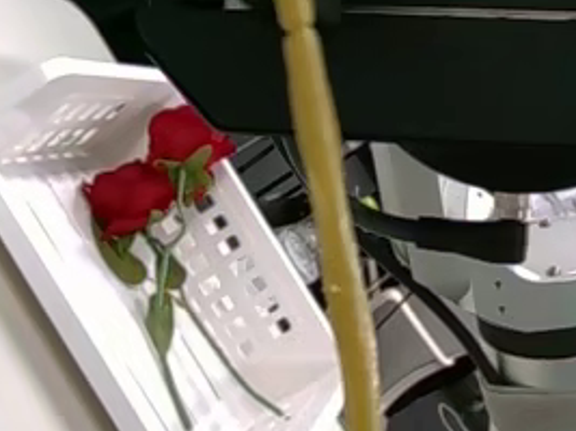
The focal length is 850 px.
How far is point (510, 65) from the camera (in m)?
0.120
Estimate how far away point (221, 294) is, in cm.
87.0
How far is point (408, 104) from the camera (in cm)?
12.3
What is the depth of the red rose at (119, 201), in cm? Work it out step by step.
Actual span ≈ 7.6 cm
Edge pixels: (91, 212), (170, 184)
Span in the image = √((170 − 91)² + (212 − 184)²) = 84 px
Depth = focal length × actual span ÷ span in the image = 850 × 7.6 ÷ 84 = 76.9 cm
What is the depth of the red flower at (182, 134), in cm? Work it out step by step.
Actual span ≈ 7.3 cm
Edge pixels: (149, 132), (226, 137)
Span in the image = √((226 − 149)² + (137 − 132)²) = 77 px
Depth = focal length × actual span ÷ span in the image = 850 × 7.3 ÷ 77 = 80.6 cm
